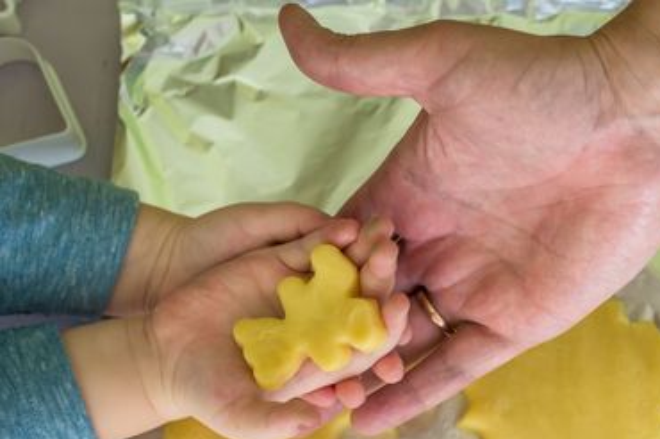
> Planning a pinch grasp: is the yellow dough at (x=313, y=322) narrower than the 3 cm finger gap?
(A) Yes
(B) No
B
